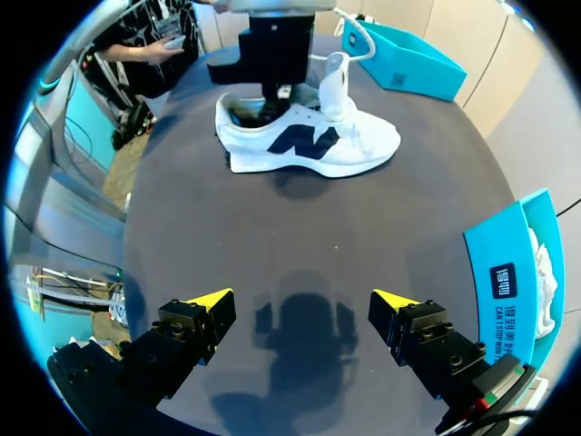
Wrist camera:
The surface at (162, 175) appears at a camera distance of 302 mm.
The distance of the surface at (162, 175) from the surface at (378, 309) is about 417 mm.
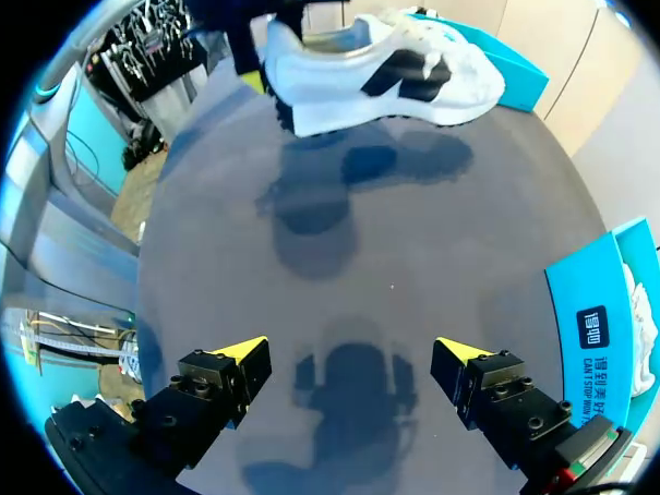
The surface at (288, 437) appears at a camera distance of 193 mm.
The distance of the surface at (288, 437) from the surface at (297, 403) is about 49 mm.
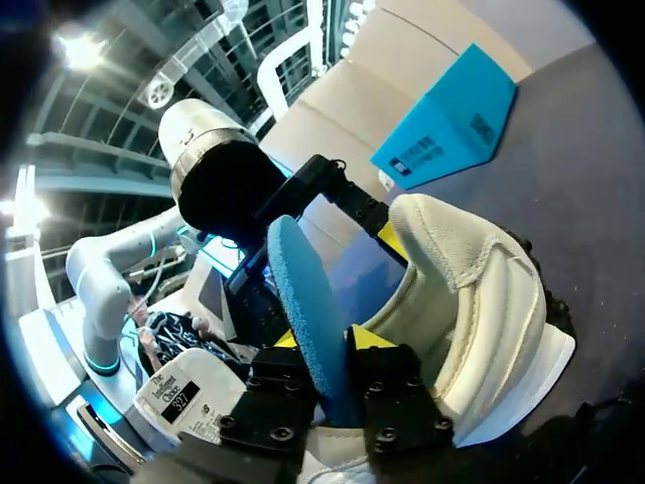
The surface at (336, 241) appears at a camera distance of 1985 mm.
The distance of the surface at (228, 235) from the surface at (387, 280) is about 268 mm.
